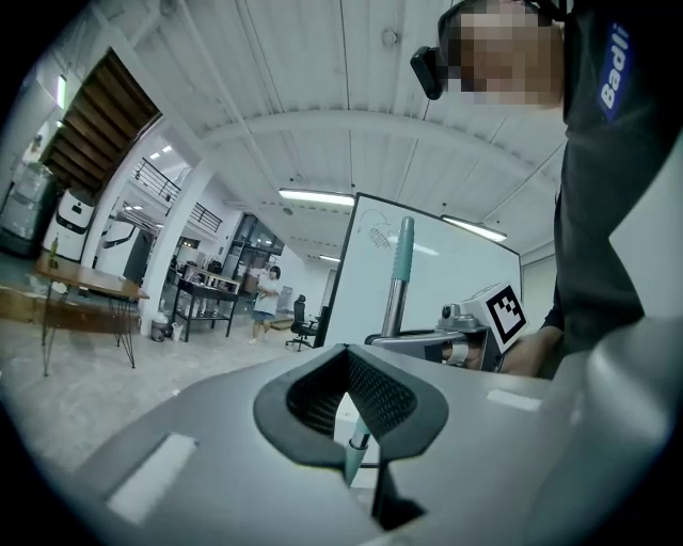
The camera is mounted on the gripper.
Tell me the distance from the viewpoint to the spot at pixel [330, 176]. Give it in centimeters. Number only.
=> 215.0
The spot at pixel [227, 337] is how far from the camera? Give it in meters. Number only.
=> 2.516
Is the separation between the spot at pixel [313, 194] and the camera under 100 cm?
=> no
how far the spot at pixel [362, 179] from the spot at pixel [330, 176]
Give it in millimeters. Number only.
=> 469
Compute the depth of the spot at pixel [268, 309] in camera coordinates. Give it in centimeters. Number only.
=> 271.4
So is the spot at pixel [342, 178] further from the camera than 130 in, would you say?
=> no
